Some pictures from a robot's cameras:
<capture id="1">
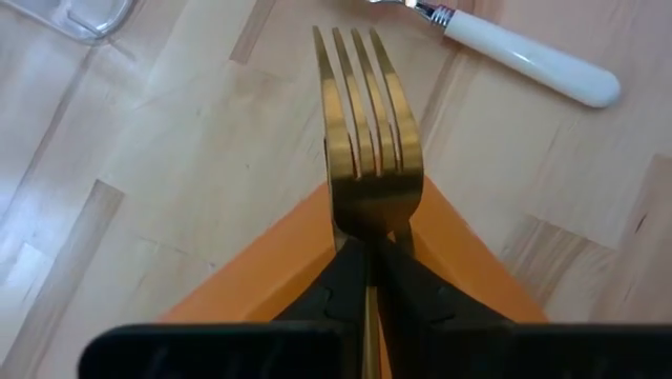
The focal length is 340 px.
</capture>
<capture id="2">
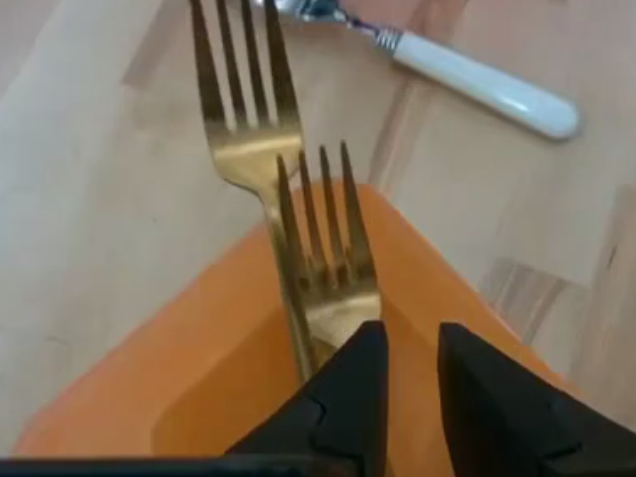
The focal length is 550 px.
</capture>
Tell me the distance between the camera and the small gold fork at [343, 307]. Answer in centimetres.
15.7 cm
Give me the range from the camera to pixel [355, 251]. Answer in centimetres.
15.8 cm
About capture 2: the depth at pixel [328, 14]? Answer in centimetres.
24.0 cm
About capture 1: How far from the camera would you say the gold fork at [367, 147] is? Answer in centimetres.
9.2 cm
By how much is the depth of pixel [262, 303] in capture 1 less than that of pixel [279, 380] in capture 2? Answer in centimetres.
8.8 cm
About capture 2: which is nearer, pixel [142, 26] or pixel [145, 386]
pixel [145, 386]
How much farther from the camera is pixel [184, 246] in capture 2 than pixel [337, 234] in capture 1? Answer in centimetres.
12.2 cm
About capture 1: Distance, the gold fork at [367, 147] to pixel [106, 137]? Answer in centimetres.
18.5 cm
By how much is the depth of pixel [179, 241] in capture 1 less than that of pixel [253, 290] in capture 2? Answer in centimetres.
3.1 cm
